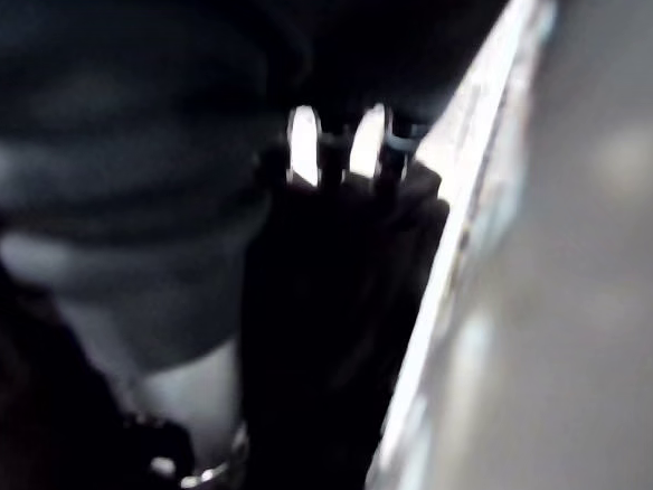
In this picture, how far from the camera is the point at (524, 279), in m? 0.094 meters
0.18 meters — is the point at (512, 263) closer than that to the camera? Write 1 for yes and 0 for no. 1
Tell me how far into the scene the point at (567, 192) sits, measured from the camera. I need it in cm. 6.8 centimeters
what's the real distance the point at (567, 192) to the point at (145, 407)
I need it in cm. 9.0 centimeters
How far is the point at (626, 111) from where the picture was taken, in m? 0.069 meters
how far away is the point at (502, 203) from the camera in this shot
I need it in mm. 74 millimeters
